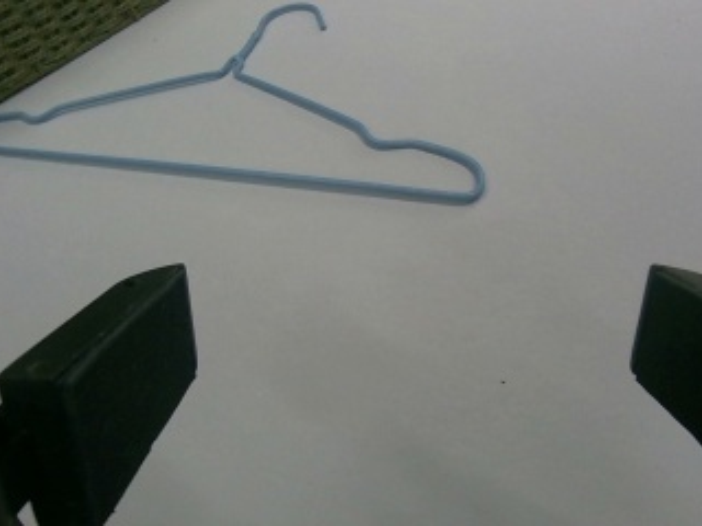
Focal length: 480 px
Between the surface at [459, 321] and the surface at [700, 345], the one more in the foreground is the surface at [700, 345].
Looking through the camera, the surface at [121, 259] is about 25.8 cm away.
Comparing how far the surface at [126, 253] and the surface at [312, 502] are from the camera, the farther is the surface at [126, 253].
